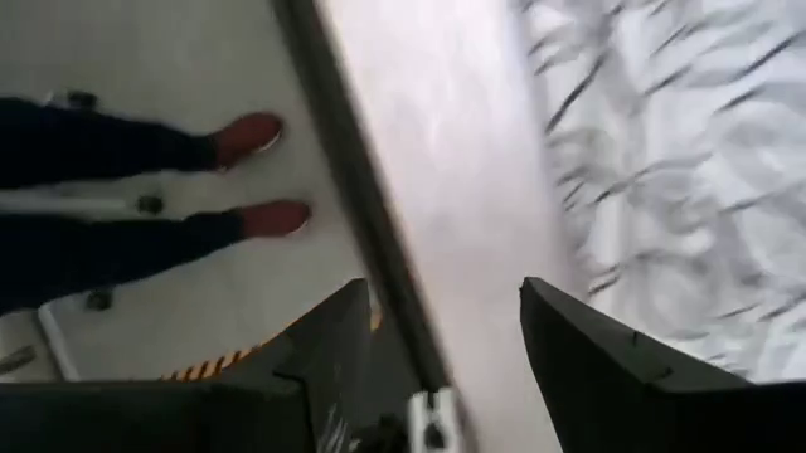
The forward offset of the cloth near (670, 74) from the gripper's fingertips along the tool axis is 49 mm.
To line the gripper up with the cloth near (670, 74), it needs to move 78 mm right.
